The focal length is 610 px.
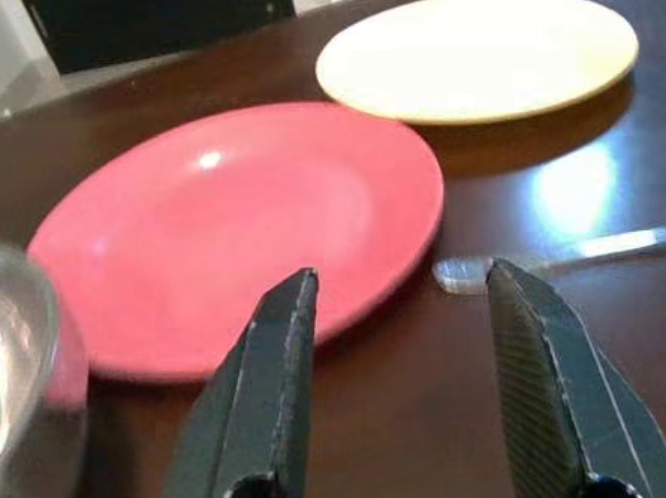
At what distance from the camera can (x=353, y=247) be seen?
0.280m

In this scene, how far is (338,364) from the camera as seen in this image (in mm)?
233

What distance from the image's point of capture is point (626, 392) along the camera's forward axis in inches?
2.93

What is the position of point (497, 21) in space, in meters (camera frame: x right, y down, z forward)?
(0.128, -0.177, 0.460)

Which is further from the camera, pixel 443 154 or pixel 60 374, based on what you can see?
pixel 443 154

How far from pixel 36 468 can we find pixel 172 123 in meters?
0.313

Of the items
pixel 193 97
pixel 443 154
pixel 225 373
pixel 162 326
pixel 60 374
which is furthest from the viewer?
pixel 193 97

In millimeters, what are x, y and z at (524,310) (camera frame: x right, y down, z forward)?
(28, 9, 90)

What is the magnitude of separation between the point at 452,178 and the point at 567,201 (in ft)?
0.198

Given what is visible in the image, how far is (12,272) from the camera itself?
0.205 metres

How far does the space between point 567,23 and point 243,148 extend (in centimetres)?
25.0

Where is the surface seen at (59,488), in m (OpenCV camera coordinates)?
(-0.077, 0.067, 0.178)

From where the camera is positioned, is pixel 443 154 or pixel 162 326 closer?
pixel 162 326

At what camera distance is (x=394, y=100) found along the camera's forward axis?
39.1 centimetres

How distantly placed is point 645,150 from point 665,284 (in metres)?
0.101

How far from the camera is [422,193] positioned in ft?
0.934

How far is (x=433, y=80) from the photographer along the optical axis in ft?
1.364

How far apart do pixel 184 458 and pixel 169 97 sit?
0.441 meters

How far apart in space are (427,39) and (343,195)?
0.218 metres

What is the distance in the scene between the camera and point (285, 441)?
71 millimetres

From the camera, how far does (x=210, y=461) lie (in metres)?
0.068

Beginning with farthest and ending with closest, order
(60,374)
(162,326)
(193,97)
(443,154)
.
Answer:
(193,97) → (443,154) → (162,326) → (60,374)

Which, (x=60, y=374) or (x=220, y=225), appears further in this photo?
(x=220, y=225)
